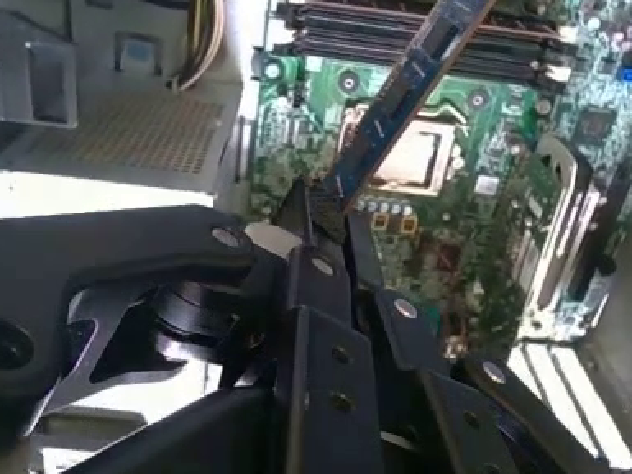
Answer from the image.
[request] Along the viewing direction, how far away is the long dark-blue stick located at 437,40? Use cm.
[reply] 15.5 centimetres.
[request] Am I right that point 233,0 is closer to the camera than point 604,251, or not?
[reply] Yes.
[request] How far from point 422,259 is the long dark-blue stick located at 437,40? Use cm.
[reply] 28.4 centimetres.
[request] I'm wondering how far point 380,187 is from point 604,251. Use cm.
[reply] 15.9 centimetres.
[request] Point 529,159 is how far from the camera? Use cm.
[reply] 37.0 centimetres.
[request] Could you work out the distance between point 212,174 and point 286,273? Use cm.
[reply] 15.3 centimetres.
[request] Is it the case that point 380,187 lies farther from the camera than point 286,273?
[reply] Yes.
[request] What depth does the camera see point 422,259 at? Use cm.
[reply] 42.9 centimetres.
